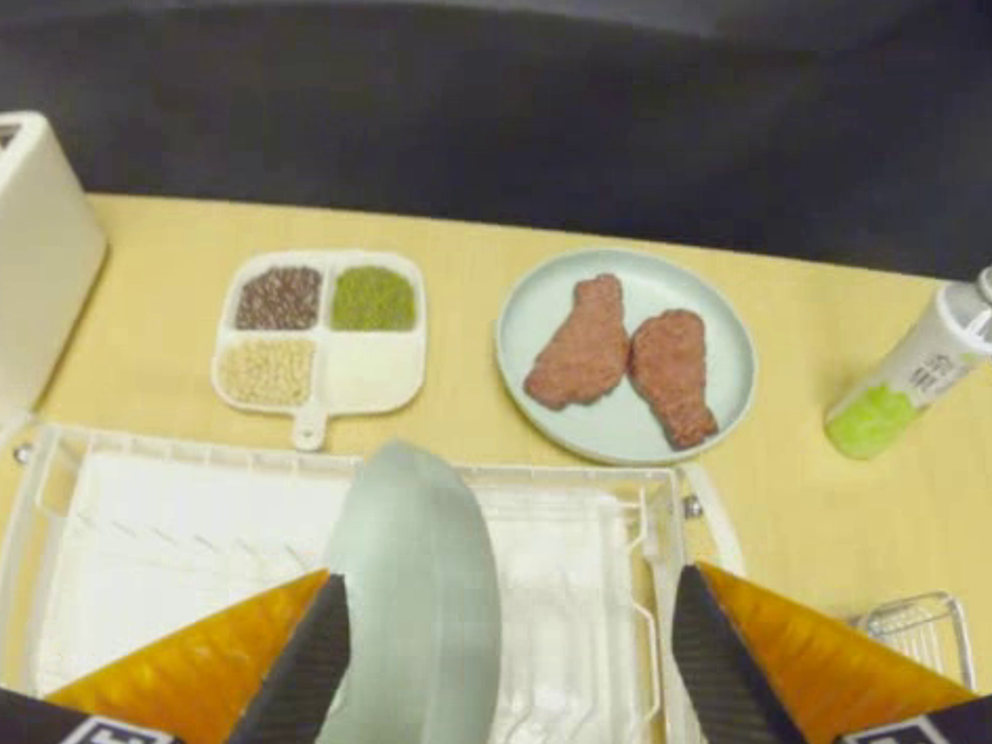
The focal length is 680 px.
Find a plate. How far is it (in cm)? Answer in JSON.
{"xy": [606, 431], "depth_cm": 46.9}
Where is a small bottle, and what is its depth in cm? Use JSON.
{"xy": [961, 331], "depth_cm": 34.9}
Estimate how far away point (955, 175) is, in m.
0.633
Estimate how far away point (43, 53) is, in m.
0.511
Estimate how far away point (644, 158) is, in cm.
65.5
